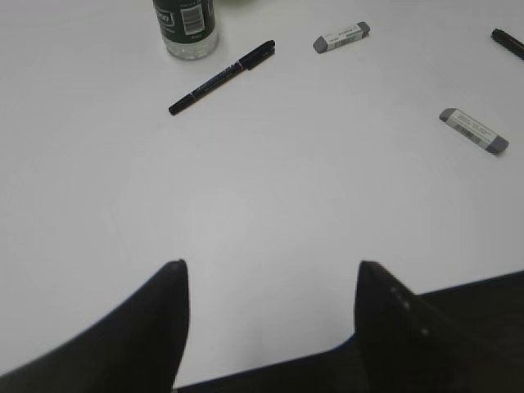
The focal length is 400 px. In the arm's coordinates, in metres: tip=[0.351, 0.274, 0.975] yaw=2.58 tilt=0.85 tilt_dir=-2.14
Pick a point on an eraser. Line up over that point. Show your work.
Eraser: at (473, 130)
Going straight down, the gripper lands at: (263, 351)
Gap right in the image ≈ 0.201 m
Gap up in the image ≈ 0.199 m
Image right, in the arm's axes = (cos(yaw), sin(yaw)) = (cos(2.58), sin(2.58)) = (-0.846, 0.533)
Image up, in the arm's axes = (-sin(yaw), cos(yaw)) = (-0.533, -0.846)
Move = gap right × image right + gap up × image up = 0.201 × (-0.846, 0.533) + 0.199 × (-0.533, -0.846) = (-0.276, -0.061) m
Goal = tip + move = (0.351, 0.274) + (-0.276, -0.061) = (0.075, 0.213) m
Length of the move = √((-0.276)² + (-0.061)²) = 0.283 m
Lined up to begin with (within 0.02 m)? 0.283 ≥ 0.02, so no
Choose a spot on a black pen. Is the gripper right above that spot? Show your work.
Black pen: at (264, 51)
Going straight down, the gripper lands at: (263, 351)
Gap right in the image ≈ -0.001 m
Gap up in the image ≈ 0.303 m
Image right, in the arm's axes = (cos(yaw), sin(yaw)) = (cos(2.58), sin(2.58)) = (-0.846, 0.533)
Image up, in the arm's axes = (-sin(yaw), cos(yaw)) = (-0.533, -0.846)
Move = gap right × image right + gap up × image up = -0.001 × (-0.846, 0.533) + 0.303 × (-0.533, -0.846) = (-0.161, -0.257) m
Goal = tip + move = (0.351, 0.274) + (-0.161, -0.257) = (0.190, 0.017) m
Length of the move = √((-0.161)² + (-0.257)²) = 0.303 m
Lined up (within 0.02 m)? 0.303 ≥ 0.02, so no
